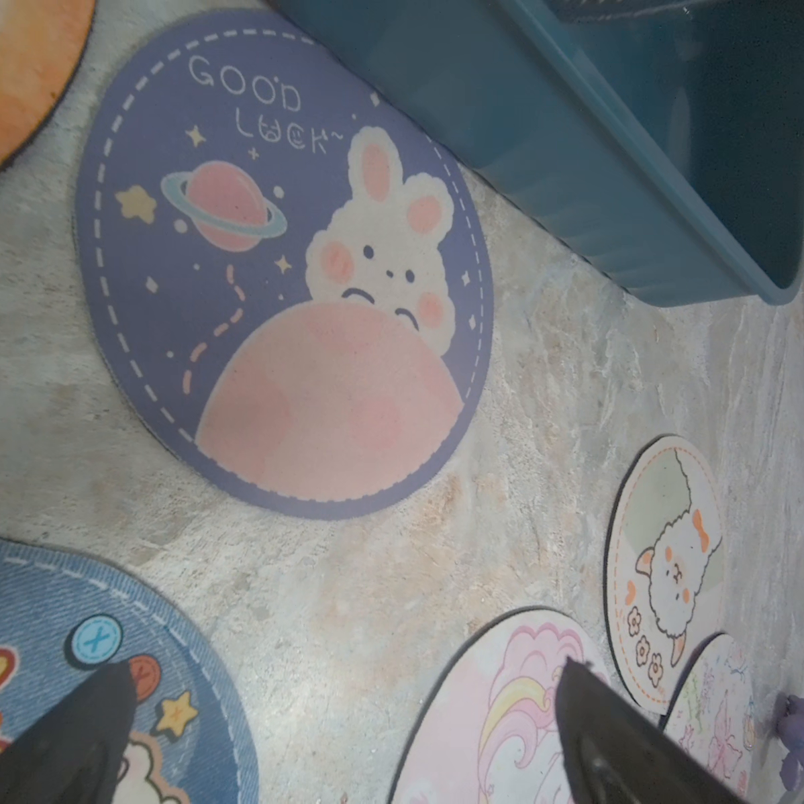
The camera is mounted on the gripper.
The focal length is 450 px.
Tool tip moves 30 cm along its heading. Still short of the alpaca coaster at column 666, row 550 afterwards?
No.
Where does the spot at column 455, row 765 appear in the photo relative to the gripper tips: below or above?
Below.
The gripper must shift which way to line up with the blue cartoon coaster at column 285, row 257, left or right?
Left.
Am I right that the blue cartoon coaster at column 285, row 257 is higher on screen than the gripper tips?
Yes.
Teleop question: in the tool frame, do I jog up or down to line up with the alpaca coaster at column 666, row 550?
Down.
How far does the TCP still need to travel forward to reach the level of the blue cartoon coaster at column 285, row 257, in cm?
10.6 cm.
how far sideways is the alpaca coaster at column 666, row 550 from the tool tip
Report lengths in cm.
Right: 21.6 cm.
